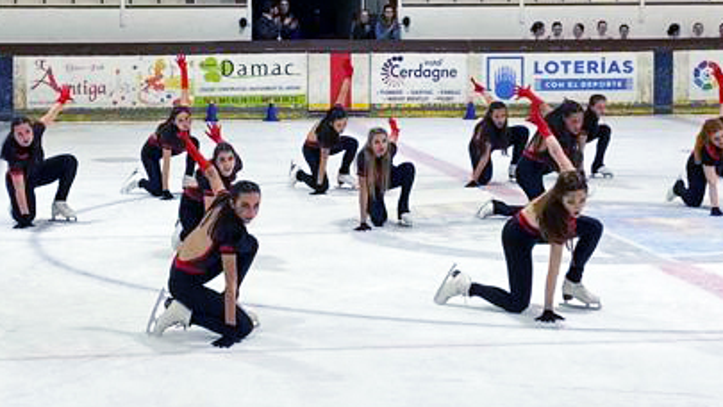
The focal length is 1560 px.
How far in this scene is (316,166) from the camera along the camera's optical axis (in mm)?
17578

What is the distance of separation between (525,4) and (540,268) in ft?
59.1

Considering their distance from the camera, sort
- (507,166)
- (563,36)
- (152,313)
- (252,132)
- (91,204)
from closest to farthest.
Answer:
(152,313) < (91,204) < (507,166) < (252,132) < (563,36)

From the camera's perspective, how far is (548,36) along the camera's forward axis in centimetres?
3019

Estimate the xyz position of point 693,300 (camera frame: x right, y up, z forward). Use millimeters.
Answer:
(2457, -717, 11629)

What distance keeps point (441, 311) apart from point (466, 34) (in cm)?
1954

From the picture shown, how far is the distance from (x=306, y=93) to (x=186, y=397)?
1946 centimetres

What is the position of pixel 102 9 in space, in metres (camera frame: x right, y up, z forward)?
(-4.78, 3.57, 28.52)

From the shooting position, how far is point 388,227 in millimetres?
15263

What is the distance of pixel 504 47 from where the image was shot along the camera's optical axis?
28.6m

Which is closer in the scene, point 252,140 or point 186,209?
point 186,209

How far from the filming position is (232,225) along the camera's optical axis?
9810 mm

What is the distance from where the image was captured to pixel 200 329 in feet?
34.8

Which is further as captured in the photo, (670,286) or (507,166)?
(507,166)

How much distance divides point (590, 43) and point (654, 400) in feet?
67.6

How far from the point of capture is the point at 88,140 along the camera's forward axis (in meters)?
23.8

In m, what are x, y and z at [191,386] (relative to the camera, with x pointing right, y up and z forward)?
(-0.98, -1.05, 9.04)

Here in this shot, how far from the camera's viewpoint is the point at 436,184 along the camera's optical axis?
61.2 feet

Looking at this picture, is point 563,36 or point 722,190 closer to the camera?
point 722,190

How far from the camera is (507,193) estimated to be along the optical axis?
17831mm

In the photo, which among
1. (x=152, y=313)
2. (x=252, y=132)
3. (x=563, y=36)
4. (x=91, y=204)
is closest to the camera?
(x=152, y=313)

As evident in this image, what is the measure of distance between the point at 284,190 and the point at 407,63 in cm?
1062

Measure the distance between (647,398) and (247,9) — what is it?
21.0 metres
